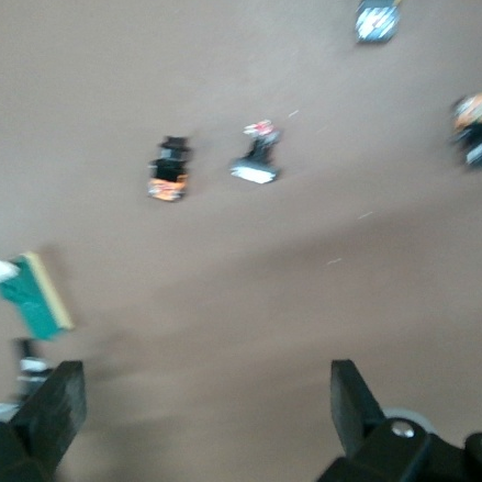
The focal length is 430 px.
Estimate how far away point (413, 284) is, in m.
0.507
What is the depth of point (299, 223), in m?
0.517
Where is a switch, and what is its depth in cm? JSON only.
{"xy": [34, 292], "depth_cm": 57.8}
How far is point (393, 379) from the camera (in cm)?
54.0
